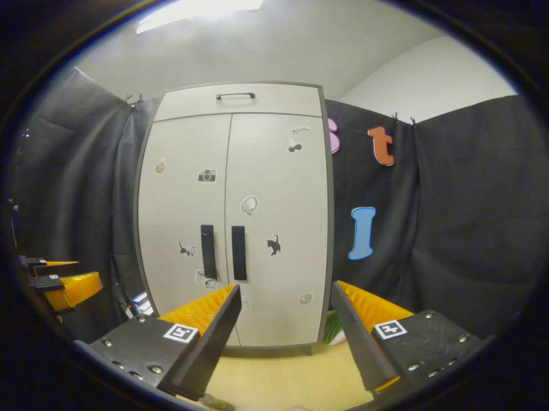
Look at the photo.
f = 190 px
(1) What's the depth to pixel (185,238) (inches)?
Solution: 16.8 inches
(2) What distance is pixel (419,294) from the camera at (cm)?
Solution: 74.3 centimetres
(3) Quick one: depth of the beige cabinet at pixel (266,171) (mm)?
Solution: 443 millimetres
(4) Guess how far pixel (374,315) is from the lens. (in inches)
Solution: 3.2 inches
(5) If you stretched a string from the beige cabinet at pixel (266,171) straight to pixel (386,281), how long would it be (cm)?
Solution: 104.0 centimetres
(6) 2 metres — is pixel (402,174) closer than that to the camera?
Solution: yep
